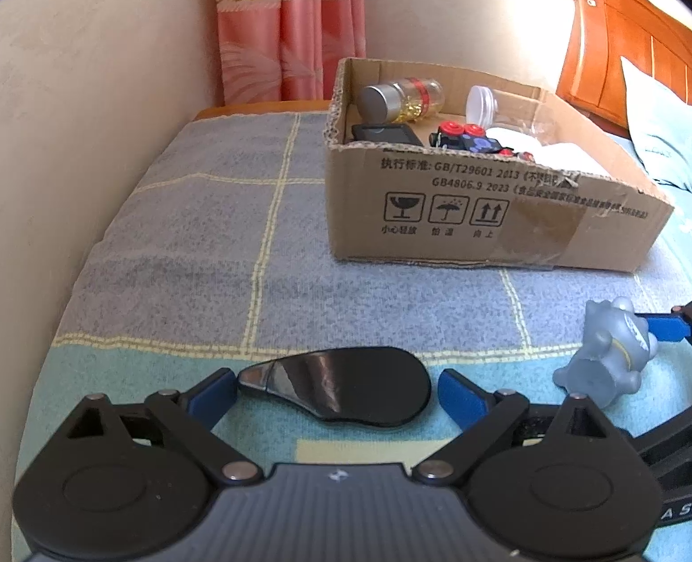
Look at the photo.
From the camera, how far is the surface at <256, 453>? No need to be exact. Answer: Somewhere near 0.13 m.
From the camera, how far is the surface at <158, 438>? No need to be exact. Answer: Somewhere near 0.08 m.
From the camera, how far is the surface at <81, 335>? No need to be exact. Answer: Somewhere near 0.16 m.
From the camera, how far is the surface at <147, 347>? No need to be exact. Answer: Somewhere near 0.16 m.
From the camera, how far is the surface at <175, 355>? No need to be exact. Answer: Somewhere near 0.16 m.
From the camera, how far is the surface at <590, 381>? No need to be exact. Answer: Somewhere near 0.12 m.
